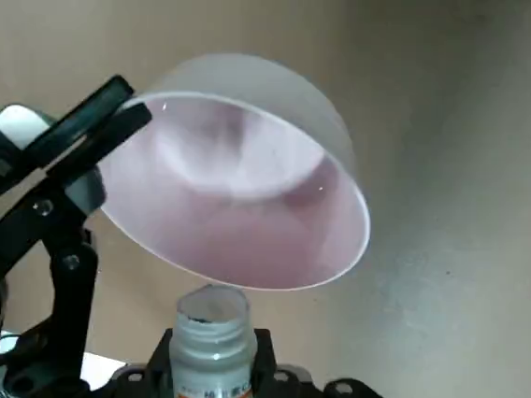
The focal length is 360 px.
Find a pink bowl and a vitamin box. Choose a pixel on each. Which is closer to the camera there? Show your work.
Pink bowl: pixel (246, 215), depth ≈ 20.4 cm
Vitamin box: pixel (210, 369), depth ≈ 12.0 cm
Depths: 12.0 < 20.4
Answer: vitamin box
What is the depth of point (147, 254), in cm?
45.8
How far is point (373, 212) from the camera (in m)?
0.35
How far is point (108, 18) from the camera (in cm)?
31.3
